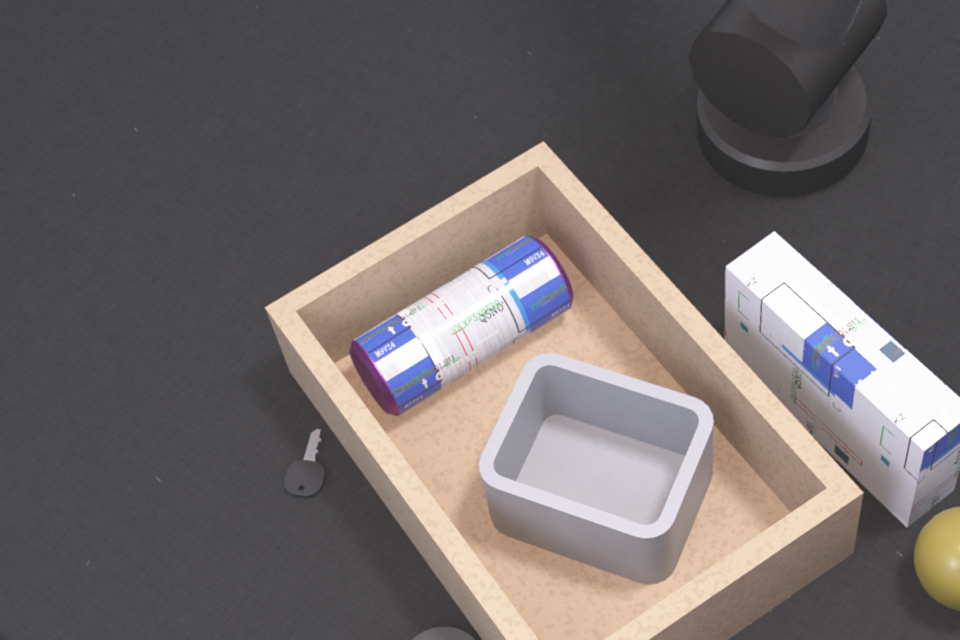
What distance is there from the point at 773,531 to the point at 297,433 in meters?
0.309

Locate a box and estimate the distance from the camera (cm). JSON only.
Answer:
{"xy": [844, 378], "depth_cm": 94.6}

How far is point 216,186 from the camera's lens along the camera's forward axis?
1182 mm

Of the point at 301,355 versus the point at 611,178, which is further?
the point at 611,178

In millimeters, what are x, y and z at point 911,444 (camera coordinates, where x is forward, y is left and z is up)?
(925, -228, -66)

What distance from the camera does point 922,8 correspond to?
119.9 centimetres

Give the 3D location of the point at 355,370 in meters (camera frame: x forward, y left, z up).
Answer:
(1.088, 0.077, -0.031)

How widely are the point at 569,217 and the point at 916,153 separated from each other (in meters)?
0.242

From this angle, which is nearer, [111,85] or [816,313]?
[816,313]

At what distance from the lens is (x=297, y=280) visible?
1.133 meters

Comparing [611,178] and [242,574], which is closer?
[242,574]

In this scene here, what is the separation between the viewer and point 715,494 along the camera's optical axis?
101.5 centimetres

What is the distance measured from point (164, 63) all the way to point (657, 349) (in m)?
0.432

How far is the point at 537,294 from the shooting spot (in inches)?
41.36

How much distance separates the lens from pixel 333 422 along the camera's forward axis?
1.043 meters

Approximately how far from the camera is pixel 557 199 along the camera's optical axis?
1.069 meters

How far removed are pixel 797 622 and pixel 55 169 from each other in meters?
0.590

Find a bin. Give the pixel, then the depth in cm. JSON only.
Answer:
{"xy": [599, 466], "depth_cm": 103.0}

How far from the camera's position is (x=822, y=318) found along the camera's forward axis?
965 mm
